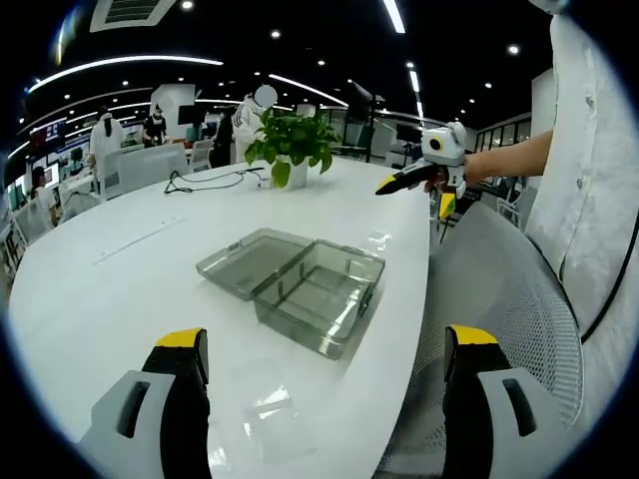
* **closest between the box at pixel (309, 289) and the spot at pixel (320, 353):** The spot at pixel (320, 353)
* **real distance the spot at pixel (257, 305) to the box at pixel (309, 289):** 9.7 centimeters
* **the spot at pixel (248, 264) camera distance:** 29.7 centimeters
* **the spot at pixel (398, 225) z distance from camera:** 55.4 centimeters
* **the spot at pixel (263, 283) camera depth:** 23.7 centimeters
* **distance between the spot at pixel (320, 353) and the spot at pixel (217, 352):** 11.5 centimeters
